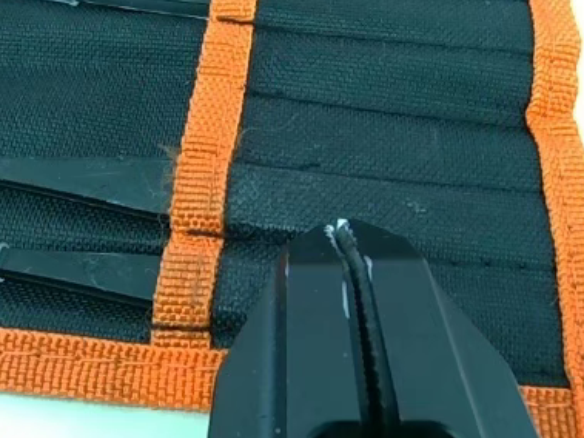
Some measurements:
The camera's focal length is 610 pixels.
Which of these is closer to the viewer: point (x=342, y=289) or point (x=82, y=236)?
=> point (x=342, y=289)
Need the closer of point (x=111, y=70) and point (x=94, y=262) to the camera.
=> point (x=94, y=262)
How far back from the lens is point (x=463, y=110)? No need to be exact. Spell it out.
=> twelve centimetres
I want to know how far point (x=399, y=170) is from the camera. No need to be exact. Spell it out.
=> eleven centimetres
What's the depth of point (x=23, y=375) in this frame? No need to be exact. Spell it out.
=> ten centimetres
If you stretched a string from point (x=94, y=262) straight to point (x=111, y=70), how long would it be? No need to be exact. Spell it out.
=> five centimetres
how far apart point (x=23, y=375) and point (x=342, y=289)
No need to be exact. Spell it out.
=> six centimetres
